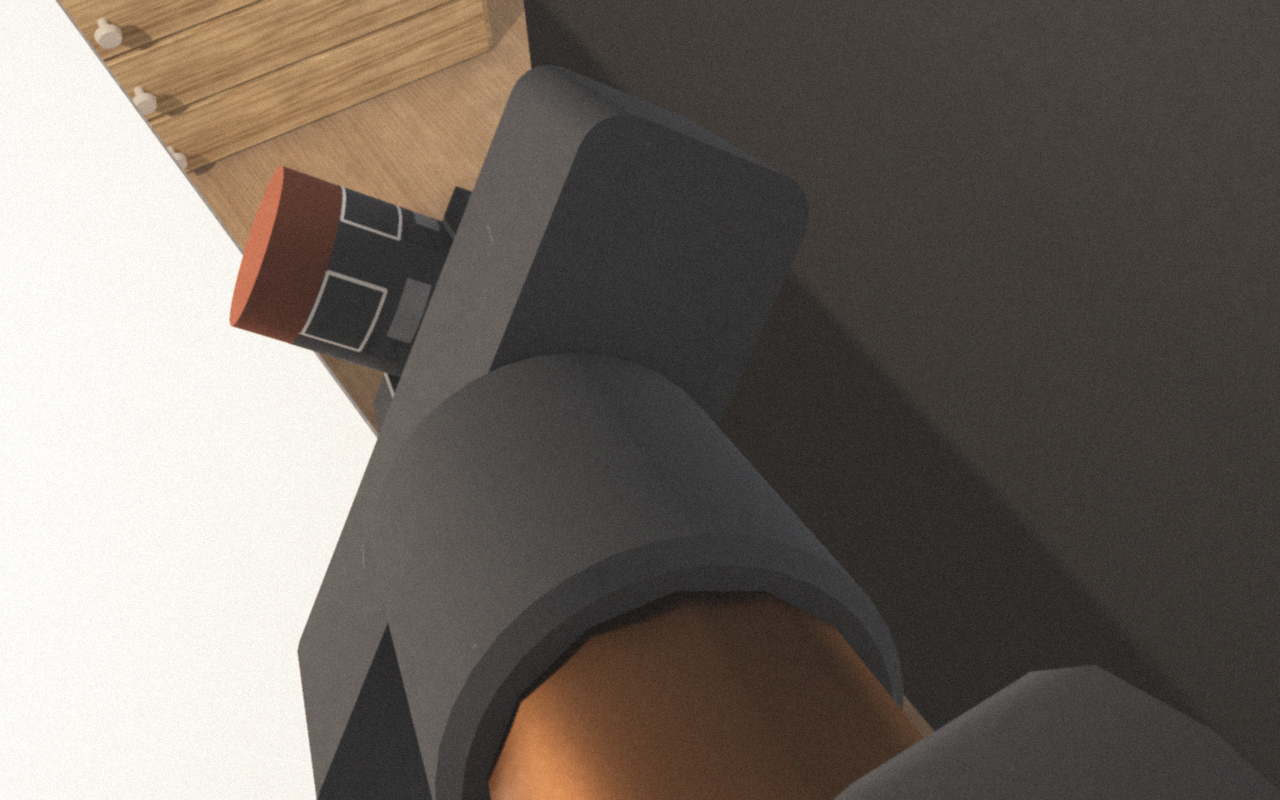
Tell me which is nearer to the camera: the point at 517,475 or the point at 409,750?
the point at 517,475

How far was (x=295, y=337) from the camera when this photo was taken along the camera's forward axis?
0.352 metres

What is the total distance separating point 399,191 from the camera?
1.735 metres

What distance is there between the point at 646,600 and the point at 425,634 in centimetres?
3.8

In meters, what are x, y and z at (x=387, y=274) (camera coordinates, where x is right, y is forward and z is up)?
(-0.063, 0.347, 0.031)

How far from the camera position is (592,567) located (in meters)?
0.177

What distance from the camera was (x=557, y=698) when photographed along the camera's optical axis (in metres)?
0.172

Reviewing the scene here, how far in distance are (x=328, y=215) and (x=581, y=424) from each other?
154 millimetres

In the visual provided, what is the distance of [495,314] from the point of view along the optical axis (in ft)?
0.818

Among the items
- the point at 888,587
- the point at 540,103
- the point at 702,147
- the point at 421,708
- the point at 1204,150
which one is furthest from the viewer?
the point at 888,587

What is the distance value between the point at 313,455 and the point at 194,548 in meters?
0.072

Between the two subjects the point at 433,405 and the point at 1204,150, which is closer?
the point at 433,405

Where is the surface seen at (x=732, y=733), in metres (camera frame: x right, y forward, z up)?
(0.010, 0.152, -0.036)

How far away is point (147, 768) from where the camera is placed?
638mm

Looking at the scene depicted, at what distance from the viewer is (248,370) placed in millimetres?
723

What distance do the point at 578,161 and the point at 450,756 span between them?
0.103 metres

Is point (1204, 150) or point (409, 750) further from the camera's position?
point (1204, 150)

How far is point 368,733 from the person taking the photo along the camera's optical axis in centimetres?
26.3

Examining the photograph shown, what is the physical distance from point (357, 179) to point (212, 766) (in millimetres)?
1200

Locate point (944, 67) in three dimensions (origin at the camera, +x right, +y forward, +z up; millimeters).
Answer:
(165, 758, 180)

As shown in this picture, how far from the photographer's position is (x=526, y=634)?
17.6cm

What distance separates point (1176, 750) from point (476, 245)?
18.4 cm

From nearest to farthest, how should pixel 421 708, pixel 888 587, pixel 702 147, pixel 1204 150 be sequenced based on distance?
pixel 421 708
pixel 702 147
pixel 1204 150
pixel 888 587
